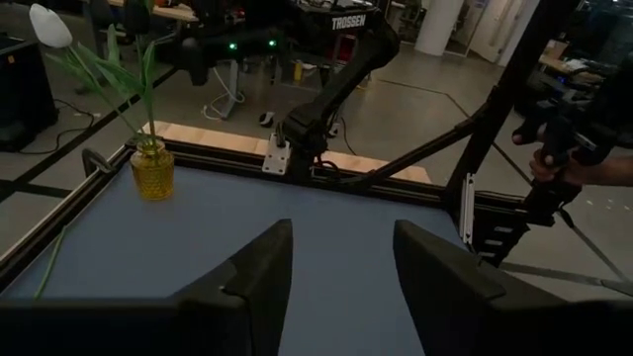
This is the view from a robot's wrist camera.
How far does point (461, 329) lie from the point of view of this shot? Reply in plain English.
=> Looks like 0.07 metres.
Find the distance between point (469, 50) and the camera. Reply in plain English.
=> 5.73 metres or so.
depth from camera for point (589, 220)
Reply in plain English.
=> That's 2.52 metres.
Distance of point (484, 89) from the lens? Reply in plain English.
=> About 4.98 metres.
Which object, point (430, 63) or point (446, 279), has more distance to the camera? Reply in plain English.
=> Point (430, 63) is the more distant one.
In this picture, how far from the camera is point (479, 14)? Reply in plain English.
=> About 5.40 metres.
